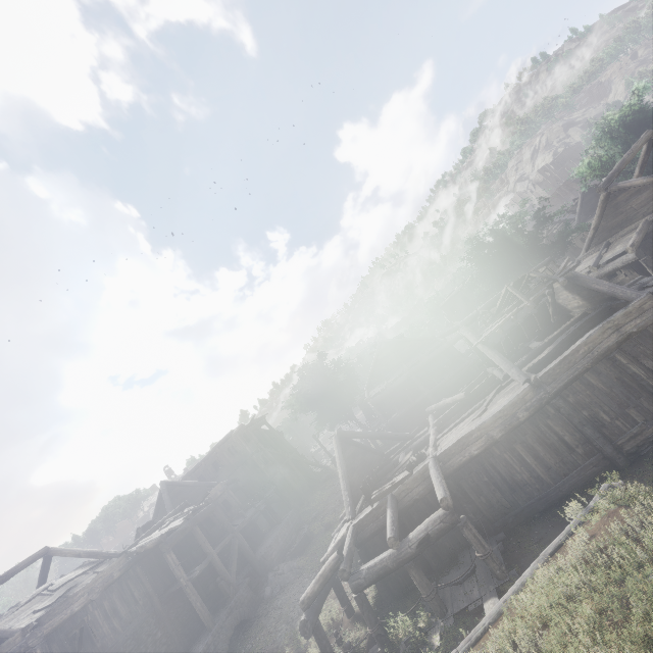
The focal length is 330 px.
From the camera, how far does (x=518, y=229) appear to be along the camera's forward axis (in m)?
31.7

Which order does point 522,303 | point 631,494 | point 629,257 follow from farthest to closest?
point 629,257, point 522,303, point 631,494

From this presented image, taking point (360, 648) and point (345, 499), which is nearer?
point (360, 648)

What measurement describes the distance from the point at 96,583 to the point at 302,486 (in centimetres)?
2000

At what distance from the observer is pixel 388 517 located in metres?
11.8

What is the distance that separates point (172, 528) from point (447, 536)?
48.5 ft

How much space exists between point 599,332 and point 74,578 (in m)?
25.8

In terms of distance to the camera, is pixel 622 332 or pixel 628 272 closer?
pixel 622 332

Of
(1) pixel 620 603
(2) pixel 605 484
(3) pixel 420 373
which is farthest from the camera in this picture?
(3) pixel 420 373

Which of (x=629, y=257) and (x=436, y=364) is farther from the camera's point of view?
(x=436, y=364)

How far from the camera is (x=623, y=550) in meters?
4.44

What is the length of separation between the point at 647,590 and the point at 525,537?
28.2 feet

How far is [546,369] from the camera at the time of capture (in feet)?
38.3

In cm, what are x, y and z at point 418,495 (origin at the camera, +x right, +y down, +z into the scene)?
(356, 651, 1259)

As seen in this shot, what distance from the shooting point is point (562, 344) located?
13.3m

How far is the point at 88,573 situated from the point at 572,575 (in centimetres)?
2199

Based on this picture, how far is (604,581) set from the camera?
430cm

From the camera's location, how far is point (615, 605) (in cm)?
379

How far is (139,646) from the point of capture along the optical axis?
15641mm

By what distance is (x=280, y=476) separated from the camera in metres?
35.9

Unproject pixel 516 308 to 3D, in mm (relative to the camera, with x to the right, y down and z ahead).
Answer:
(7950, -746, 13641)

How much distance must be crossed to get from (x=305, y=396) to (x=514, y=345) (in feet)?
91.1

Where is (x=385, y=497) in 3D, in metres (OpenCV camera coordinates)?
(2.39, 6.96, 13.30)
